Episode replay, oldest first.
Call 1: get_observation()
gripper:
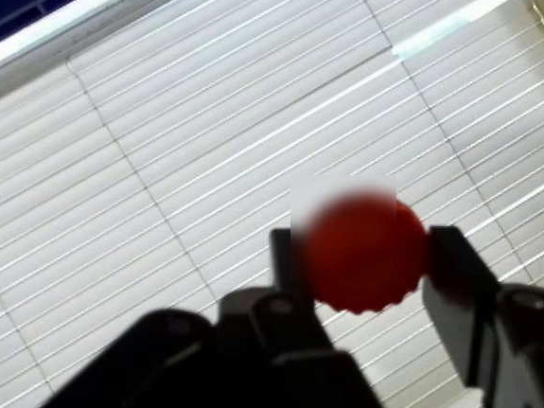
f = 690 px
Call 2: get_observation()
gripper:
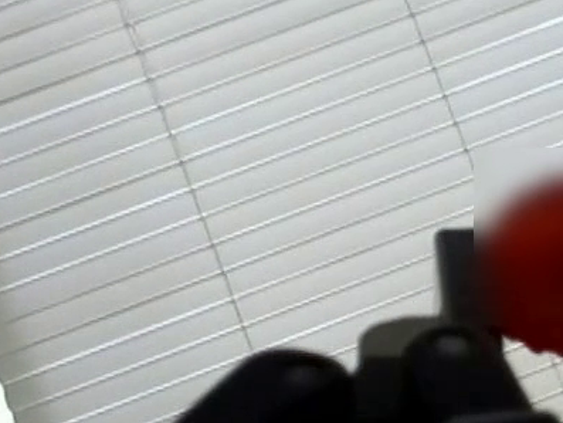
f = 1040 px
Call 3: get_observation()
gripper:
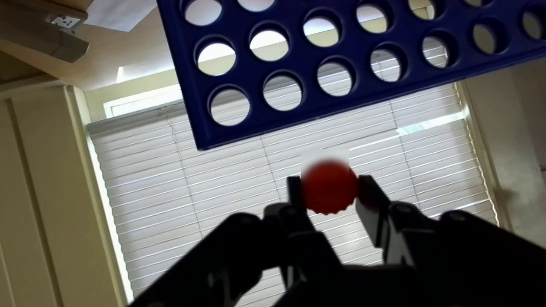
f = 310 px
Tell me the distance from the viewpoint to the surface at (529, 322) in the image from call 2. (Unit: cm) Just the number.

15.1

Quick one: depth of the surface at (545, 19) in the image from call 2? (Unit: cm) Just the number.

72.6

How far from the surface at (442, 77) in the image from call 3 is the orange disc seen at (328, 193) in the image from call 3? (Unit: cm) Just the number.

11.3

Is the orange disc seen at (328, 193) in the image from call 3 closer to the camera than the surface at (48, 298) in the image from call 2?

Yes

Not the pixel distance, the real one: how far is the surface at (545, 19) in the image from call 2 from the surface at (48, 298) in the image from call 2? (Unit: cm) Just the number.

40.7

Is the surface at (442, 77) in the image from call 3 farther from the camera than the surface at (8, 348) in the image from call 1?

No

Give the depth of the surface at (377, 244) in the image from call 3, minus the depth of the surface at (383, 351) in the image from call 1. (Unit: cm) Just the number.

-62.7

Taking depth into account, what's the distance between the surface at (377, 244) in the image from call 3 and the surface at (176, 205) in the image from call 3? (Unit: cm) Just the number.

63.2

